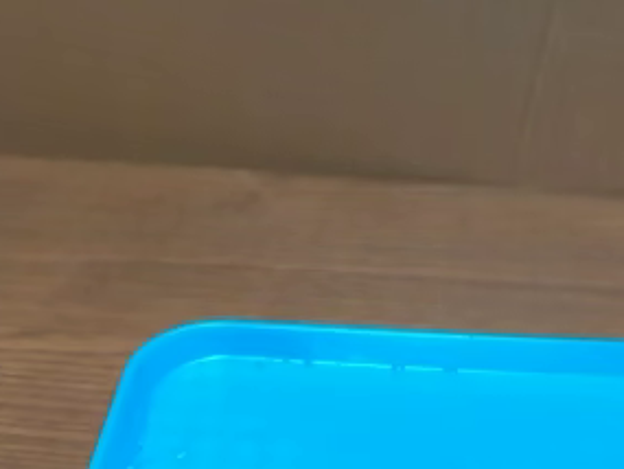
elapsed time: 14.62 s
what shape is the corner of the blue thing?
it's rounded.
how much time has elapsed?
14.62 s have elapsed.
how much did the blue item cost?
i can't tell its price from the photo.
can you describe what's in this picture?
a bright blue tray-like object with a raised rim sits on a brown wood-grain surface, and only part of it is in view. behind it there's a plain brownish upright surface that looks a bit like cardboard.
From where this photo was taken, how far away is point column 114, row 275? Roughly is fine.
It's about 0.45 meters away.
